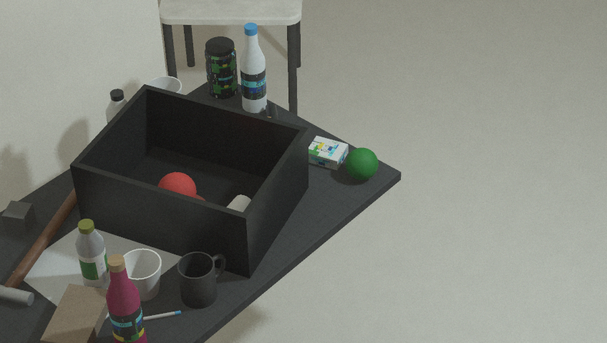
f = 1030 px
Compare the pen at (162,315) with the bottle at (253,72): which one is closer to the camera?
=> the pen
What's the distance to the box at (327,152) from the camera position?
=> 2.34 m
Which is further off, the surface at (166,141) or the surface at (512,219)?
=> the surface at (512,219)
Tell me the distance from the viewpoint to the surface at (236,167).
=> 2.34 m
From the camera, how far is the surface at (4,59)?
=> 2.37 m
How far into the scene is the surface at (252,235), counting from the camera?
=> 2.04 m
How far back from the lens is the surface at (114,186)?
=> 2.09 m
Between the box at (327,152) and the bottle at (253,72), what's the distance?
=> 0.27 m
